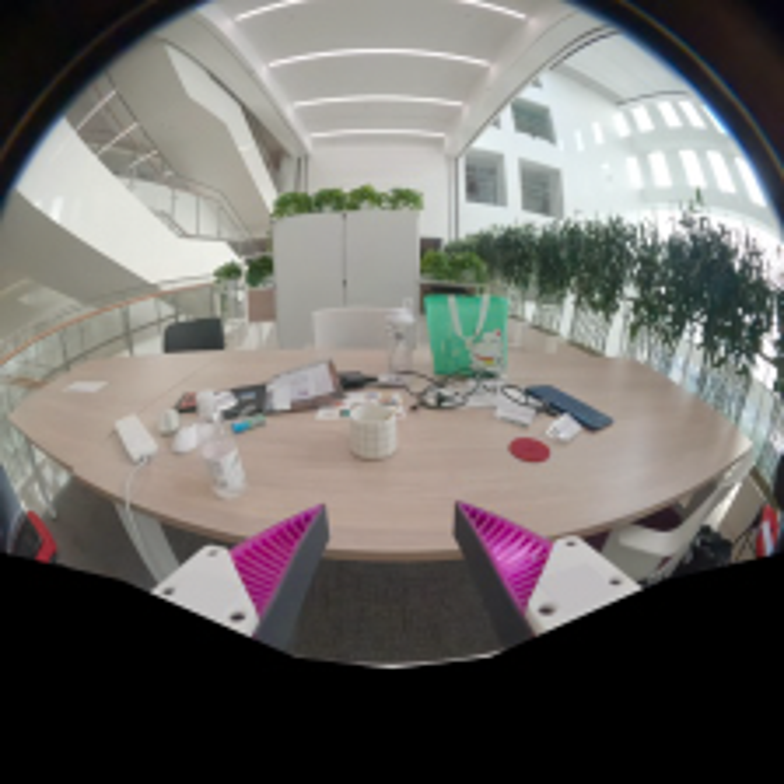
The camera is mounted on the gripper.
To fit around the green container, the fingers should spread 22.6 cm.
